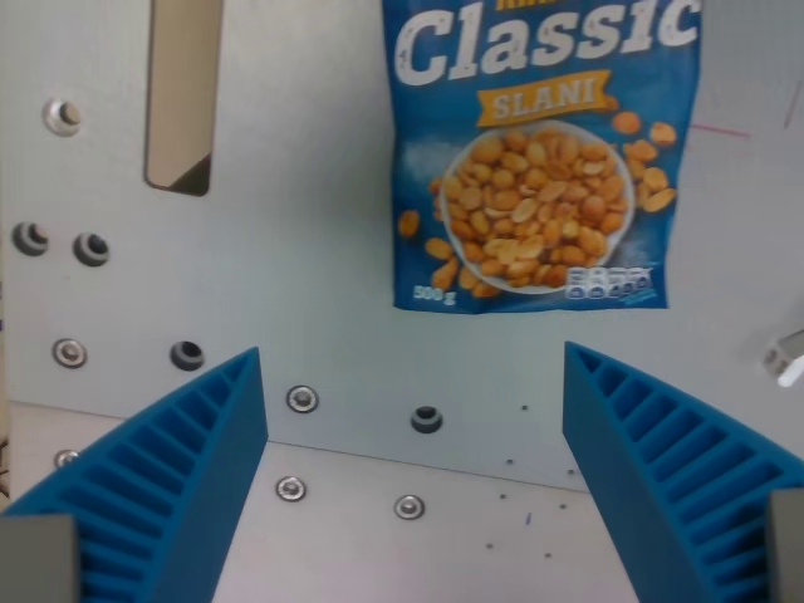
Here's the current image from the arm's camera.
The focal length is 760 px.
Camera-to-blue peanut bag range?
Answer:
Depth: 33.3 centimeters.
